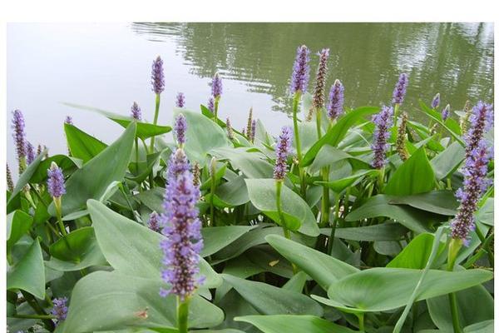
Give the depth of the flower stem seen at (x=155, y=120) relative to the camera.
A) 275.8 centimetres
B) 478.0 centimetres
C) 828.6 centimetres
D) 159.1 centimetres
D) 159.1 centimetres
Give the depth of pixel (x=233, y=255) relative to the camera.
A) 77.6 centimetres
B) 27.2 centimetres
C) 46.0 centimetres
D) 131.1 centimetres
D) 131.1 centimetres
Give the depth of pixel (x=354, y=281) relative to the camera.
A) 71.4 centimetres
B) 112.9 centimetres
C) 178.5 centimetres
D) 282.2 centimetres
B) 112.9 centimetres
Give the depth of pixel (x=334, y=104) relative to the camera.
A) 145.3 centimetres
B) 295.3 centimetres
A) 145.3 centimetres
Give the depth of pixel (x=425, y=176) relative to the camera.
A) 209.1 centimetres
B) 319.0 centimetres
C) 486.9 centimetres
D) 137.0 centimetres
D) 137.0 centimetres
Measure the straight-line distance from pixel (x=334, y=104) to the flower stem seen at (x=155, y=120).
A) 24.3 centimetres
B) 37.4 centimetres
B) 37.4 centimetres
